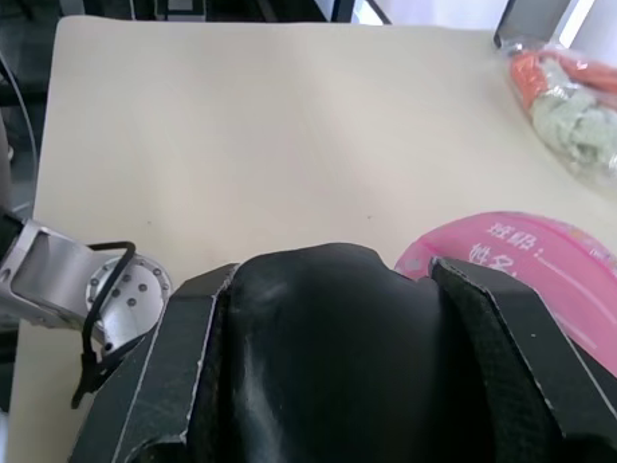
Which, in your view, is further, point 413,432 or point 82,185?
point 82,185

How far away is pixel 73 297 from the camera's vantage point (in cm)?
34.4

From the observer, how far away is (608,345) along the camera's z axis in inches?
11.65

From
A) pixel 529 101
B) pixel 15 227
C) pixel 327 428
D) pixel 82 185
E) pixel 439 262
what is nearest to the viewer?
pixel 327 428

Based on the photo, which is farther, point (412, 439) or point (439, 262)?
point (439, 262)

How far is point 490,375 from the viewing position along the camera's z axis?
0.071 meters

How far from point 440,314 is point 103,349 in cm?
30.4

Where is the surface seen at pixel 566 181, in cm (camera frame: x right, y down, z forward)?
(31.6, -6.1, 64.9)

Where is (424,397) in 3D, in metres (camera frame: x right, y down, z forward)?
(0.016, 0.022, 0.071)

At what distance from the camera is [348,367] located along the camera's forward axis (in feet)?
0.233

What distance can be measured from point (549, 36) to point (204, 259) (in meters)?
0.672

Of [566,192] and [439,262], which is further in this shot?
[566,192]

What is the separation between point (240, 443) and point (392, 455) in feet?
0.065

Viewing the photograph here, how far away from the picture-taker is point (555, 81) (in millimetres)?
687

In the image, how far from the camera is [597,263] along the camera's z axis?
0.316 m

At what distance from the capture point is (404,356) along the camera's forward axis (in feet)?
0.240

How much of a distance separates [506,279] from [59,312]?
331mm

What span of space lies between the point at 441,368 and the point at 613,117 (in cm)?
69.2

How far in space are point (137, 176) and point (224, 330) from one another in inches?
20.11

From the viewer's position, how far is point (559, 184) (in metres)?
0.643

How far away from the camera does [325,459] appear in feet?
0.213

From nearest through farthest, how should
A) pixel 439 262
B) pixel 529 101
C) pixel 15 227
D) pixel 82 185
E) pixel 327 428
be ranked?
pixel 327 428 < pixel 439 262 < pixel 15 227 < pixel 82 185 < pixel 529 101

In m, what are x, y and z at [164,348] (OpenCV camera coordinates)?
(-0.019, 0.015, 0.067)
